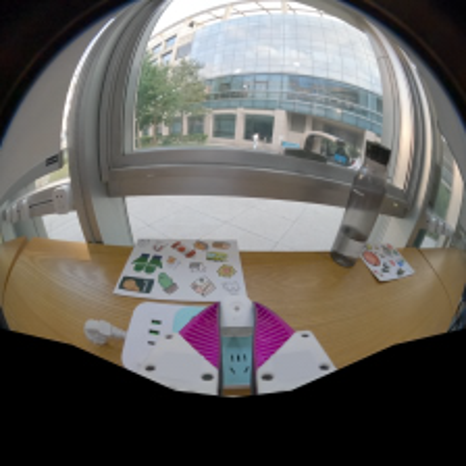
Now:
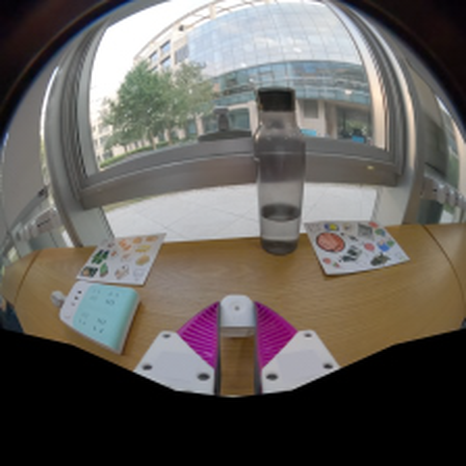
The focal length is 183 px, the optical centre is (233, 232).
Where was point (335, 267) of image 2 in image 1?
[381, 276]
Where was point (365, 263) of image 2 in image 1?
[394, 273]
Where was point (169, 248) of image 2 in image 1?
[250, 258]
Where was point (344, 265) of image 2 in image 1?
[384, 275]
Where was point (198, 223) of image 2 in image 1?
[183, 225]
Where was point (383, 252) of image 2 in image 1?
[401, 267]
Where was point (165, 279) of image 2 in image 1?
[269, 292]
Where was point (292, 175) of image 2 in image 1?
[375, 210]
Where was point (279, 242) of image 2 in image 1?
[352, 257]
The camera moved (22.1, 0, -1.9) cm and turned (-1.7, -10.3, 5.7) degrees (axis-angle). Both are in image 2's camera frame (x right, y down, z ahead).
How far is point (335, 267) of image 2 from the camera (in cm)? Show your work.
In image 1: (381, 276)
Lens distortion: too large to triangulate
Estimated depth: about 24.7 cm
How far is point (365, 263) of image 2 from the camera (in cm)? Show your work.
In image 1: (394, 273)
Lens distortion: too large to triangulate
Estimated depth: about 24.2 cm
